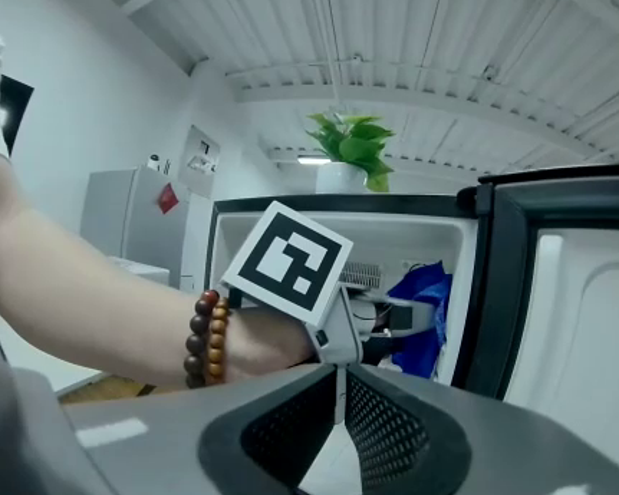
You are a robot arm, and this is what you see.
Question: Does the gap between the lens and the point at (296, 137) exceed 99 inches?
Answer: Yep

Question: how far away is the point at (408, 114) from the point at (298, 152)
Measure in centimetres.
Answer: My estimate is 196.9 centimetres.

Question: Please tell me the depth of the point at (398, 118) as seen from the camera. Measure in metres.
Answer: 2.344 metres or so.

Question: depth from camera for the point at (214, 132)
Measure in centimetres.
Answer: 219.1 centimetres or so.

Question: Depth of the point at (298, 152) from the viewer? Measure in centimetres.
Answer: It's 363.1 centimetres away.

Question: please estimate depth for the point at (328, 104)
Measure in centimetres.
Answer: Approximately 215.8 centimetres.

